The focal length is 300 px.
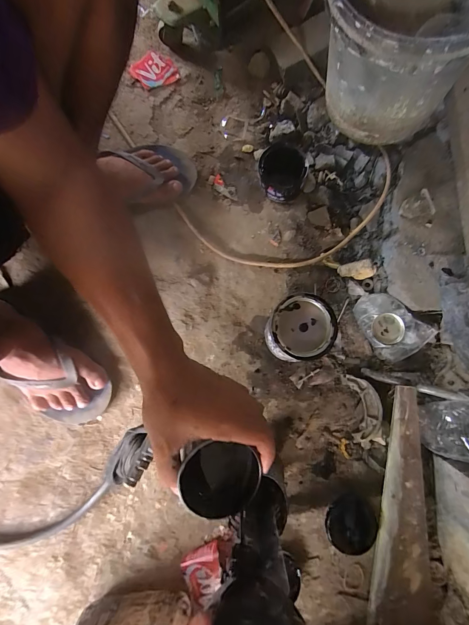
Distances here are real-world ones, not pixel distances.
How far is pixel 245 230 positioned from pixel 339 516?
0.579 meters

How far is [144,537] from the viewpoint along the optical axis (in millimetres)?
601

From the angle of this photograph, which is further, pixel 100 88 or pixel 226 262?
pixel 226 262

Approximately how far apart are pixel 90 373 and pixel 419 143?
0.780m

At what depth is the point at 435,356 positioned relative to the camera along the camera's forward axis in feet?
1.900

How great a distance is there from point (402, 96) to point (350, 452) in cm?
62.7

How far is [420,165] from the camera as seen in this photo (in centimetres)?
54.2

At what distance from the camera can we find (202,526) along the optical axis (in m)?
0.586

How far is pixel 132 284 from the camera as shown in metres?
0.327

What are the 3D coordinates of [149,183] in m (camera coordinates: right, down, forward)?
(-0.166, -0.264, 0.600)

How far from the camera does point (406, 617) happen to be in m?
0.517

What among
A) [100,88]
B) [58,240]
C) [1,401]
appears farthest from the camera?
[1,401]

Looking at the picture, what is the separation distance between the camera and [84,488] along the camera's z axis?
608 millimetres

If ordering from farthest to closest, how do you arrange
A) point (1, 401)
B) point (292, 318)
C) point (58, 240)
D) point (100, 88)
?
1. point (1, 401)
2. point (292, 318)
3. point (100, 88)
4. point (58, 240)

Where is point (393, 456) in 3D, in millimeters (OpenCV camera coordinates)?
(274, 238, 524)

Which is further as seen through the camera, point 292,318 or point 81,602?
point 81,602

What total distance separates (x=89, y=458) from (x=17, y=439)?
0.129 meters

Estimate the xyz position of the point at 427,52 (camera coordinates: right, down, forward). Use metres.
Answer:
(0.258, -0.349, 0.342)

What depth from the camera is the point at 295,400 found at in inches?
23.36

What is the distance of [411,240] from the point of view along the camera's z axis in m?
0.551

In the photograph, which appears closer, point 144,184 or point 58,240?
point 58,240

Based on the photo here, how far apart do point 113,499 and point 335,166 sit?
776mm

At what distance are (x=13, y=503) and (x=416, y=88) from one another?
3.161 feet
